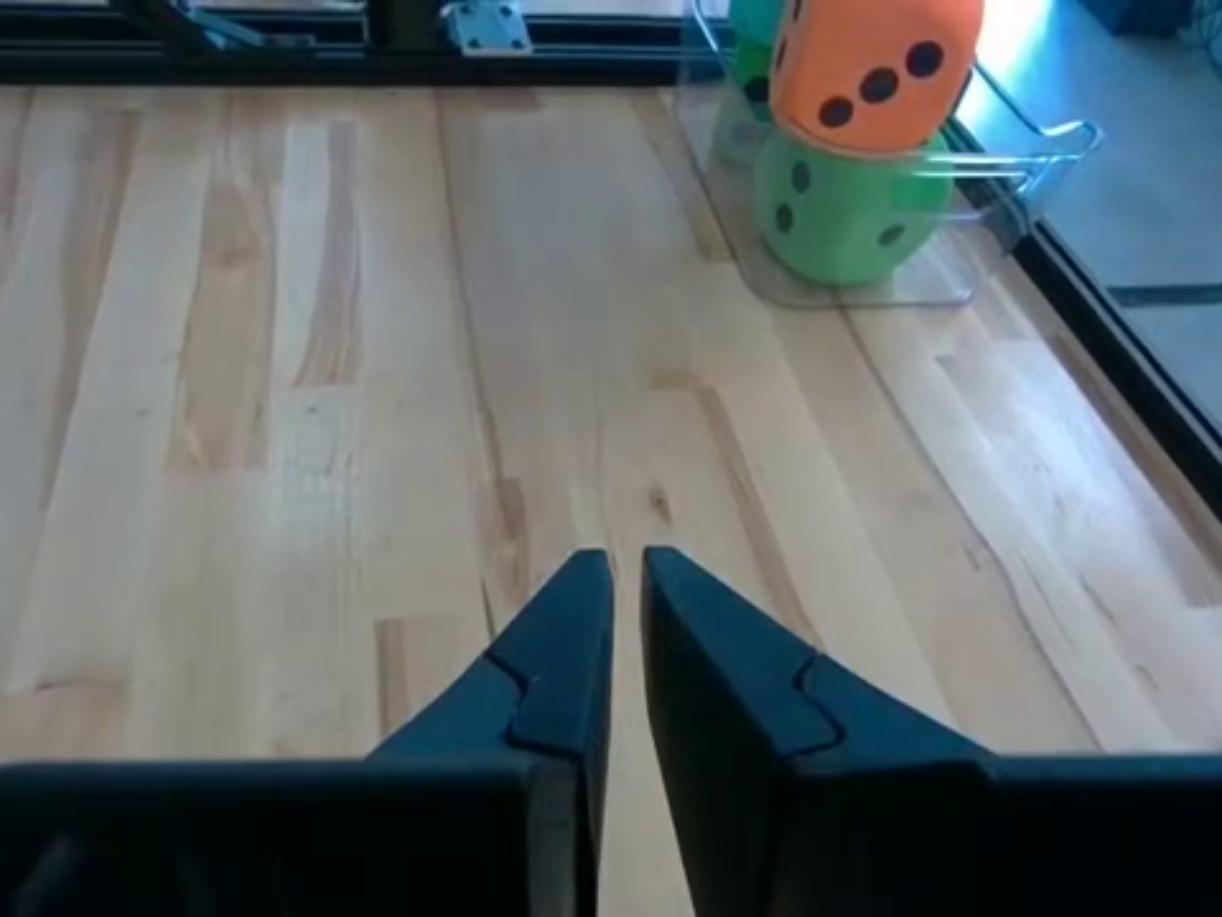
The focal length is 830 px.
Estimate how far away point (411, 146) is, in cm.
53.6
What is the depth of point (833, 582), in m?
0.36
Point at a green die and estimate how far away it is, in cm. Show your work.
Position in the image: (849, 212)
Edges: (755, 196), (928, 236)
Span in pixels = sqrt((928 - 755)^2 + (236 - 196)^2) = 178 px
True span ≈ 9.8 cm
Depth = focal length * true span / span in pixels = 830 * 9.8 / 178 = 45.7 cm
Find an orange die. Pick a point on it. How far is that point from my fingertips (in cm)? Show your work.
Where the fingertips would meet: pixel (641, 599), depth ≈ 10.9 cm
Orange die: pixel (877, 54), depth ≈ 38.3 cm
Forward = object depth - fingertip depth = 38.3 - 10.9 = 27.4 cm
Right of the fingertips ≈ 13.6 cm
Down from the fingertips ≈ -20.5 cm
Total distance = sqrt(forward^2 + right^2 + down^2) = sqrt(27.4^2 + 13.6^2 + (-20.5)^2) = 36.8 cm
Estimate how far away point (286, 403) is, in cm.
39.1
